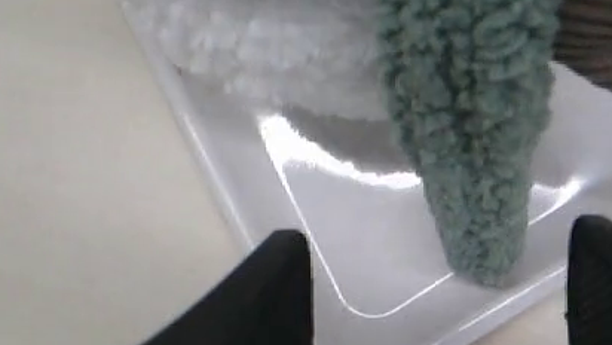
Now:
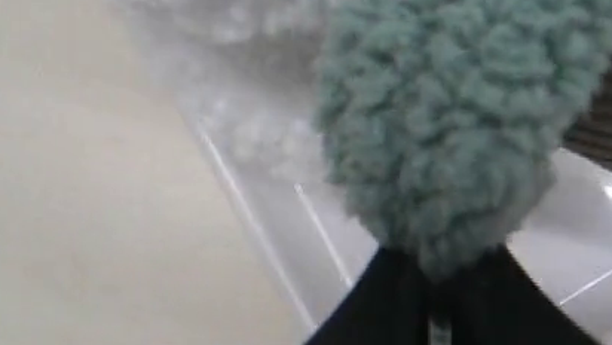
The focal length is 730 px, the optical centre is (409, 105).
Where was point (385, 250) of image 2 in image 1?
on the gripper
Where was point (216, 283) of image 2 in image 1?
[167, 216]
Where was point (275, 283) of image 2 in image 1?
[227, 216]
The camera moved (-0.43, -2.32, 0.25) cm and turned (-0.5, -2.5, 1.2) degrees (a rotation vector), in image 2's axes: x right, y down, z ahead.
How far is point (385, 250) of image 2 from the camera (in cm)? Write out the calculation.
In image 1: it moves with the camera, so can't triangulate
Depth by eye ≈ 10.5 cm
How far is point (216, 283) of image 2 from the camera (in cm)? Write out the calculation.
In image 1: (167, 216)
Lens distortion: small
With the camera's turn undone = (167, 216) rotated by (0.5, 2.5, -1.2) degrees = (204, 213)
Disparity in y = 213 - 283 = -70 px
Pixels from centre = 213 - 105 = 108 px
Depth = (focal length · move down - pixels from centre · move ahead) / disparity = (730 · (-2.32) - 108 · 0.25) / (-70) = (-1693.6 - 27) / (-70) = -1720.6 / (-70) = 24.6 cm
